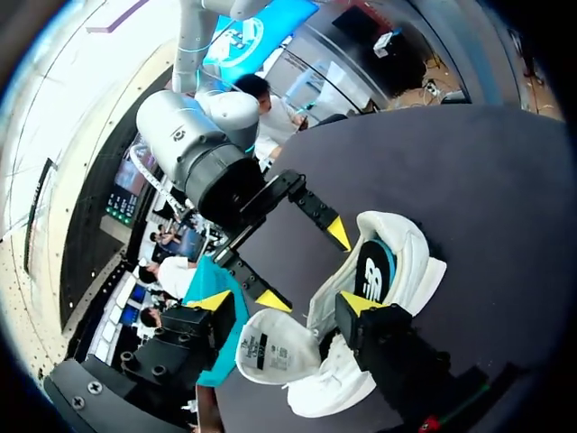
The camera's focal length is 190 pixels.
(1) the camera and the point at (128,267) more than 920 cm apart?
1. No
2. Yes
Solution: 1.
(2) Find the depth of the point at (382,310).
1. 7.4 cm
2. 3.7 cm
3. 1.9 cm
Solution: 1.
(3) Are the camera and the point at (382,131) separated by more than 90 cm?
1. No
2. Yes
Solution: 1.
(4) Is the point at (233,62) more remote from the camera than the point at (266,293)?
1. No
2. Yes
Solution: 2.
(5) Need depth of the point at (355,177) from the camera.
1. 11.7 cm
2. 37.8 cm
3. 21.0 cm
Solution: 2.
